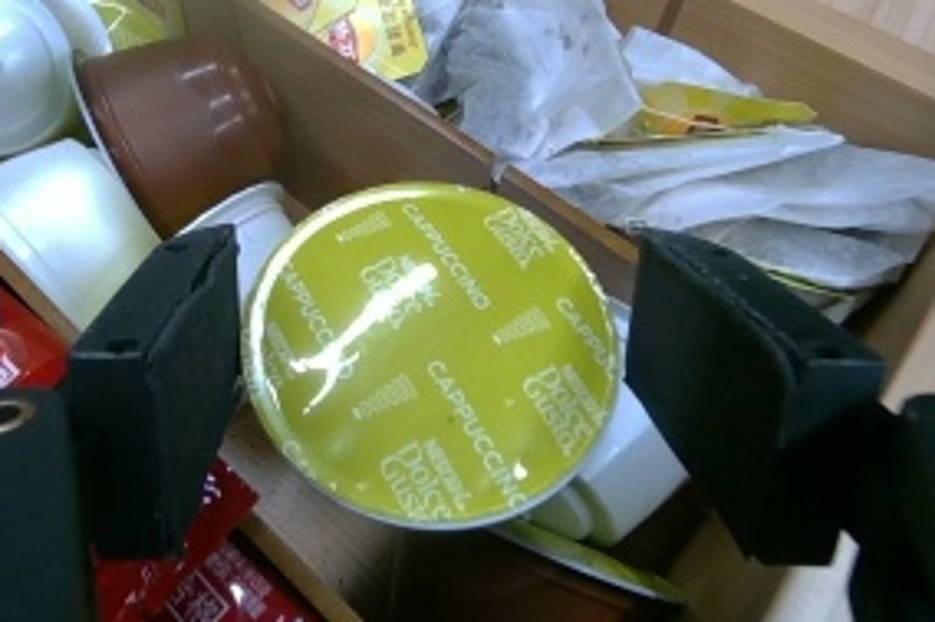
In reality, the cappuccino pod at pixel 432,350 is 4.6 centimeters wide.
